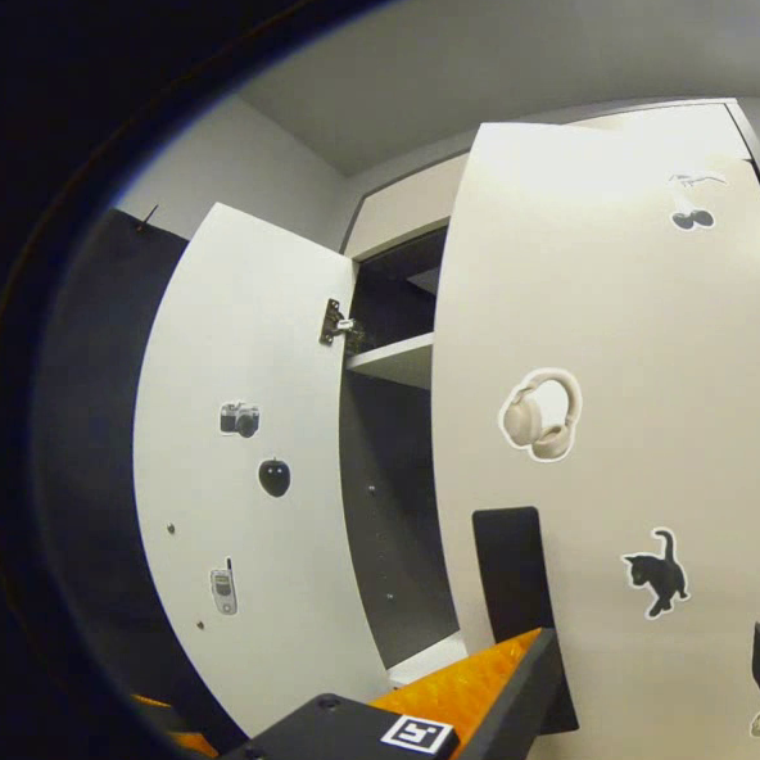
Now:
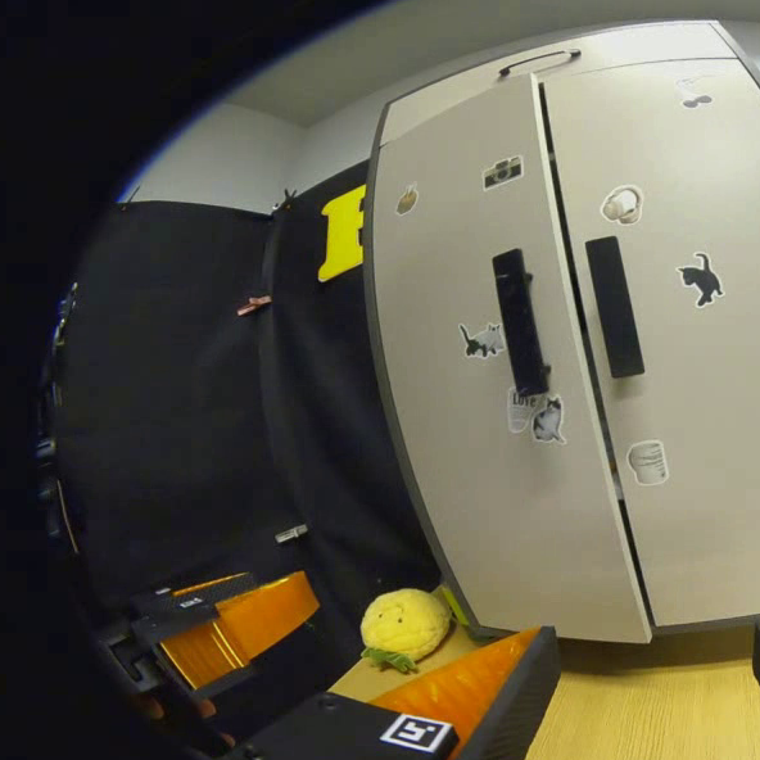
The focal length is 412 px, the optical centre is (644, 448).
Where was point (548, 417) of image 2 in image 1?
hidden
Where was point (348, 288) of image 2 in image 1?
hidden
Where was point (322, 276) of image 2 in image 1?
hidden
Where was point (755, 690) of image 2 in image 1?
out of view
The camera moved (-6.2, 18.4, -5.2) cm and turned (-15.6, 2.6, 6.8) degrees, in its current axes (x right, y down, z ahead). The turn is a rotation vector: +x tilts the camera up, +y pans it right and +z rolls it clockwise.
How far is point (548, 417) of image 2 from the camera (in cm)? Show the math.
Match in image 1: hidden, so can't triangulate
Depth ≈ 37.9 cm
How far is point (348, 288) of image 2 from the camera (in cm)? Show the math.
Match in image 1: hidden, so can't triangulate
Depth ≈ 69.6 cm
